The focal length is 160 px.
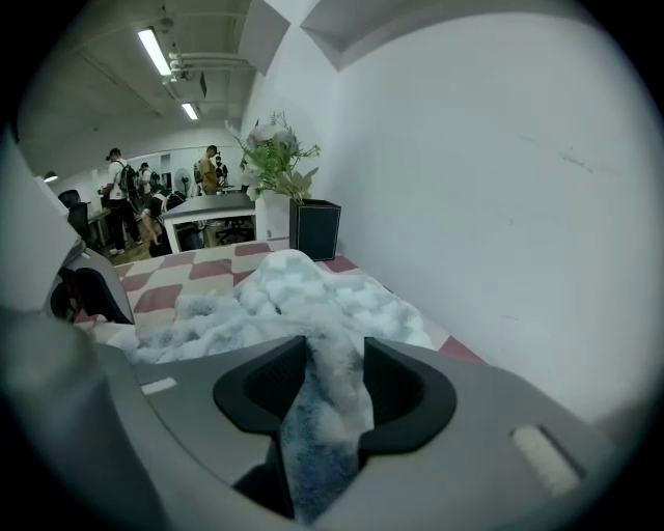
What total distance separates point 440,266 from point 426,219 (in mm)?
84

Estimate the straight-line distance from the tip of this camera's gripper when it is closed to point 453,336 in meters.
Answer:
0.231

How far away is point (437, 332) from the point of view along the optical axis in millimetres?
193

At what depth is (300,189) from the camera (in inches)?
12.22

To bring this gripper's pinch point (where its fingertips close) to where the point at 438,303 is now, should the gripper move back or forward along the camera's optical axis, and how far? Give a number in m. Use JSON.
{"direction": "forward", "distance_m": 0.128}

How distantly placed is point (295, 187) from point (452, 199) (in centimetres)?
29.4

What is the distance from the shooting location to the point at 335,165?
43.0cm

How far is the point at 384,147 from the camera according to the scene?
11.16 inches

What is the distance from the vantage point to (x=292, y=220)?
0.314 meters

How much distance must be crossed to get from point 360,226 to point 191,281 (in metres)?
0.378

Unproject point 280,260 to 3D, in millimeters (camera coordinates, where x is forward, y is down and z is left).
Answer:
(174, -1, 61)

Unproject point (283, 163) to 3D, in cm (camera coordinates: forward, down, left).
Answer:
(25.9, -18.6, 9.4)

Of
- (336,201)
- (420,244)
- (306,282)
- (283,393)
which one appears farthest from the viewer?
(336,201)

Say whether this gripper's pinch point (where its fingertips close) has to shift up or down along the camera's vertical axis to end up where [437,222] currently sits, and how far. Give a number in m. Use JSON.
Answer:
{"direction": "up", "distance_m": 0.119}

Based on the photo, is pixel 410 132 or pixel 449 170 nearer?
pixel 449 170

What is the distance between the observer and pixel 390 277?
1.036ft

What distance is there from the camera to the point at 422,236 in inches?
10.06

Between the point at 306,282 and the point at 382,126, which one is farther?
the point at 382,126

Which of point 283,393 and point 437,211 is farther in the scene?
point 437,211

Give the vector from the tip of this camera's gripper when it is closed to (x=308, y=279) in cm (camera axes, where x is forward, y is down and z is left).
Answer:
(5.9, -3.4, 2.0)

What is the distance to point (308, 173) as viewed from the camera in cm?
29.6

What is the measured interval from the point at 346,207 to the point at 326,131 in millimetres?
279

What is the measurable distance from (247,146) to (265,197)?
0.214 meters

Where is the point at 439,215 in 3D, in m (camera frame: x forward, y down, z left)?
(0.224, -0.077, -0.175)

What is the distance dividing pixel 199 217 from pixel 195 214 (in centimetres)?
3.5

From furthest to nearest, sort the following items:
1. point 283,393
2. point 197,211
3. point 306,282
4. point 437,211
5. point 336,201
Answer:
point 197,211, point 336,201, point 437,211, point 306,282, point 283,393

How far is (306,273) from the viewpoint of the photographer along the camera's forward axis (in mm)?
171
